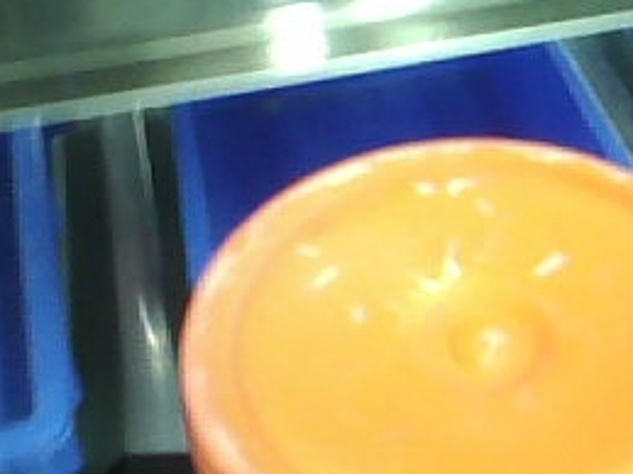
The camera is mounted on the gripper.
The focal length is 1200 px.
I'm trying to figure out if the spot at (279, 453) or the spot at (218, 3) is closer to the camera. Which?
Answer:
The spot at (279, 453).
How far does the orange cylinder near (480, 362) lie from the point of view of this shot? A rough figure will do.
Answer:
94 millimeters.
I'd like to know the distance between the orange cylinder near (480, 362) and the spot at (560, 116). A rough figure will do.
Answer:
888 millimeters.
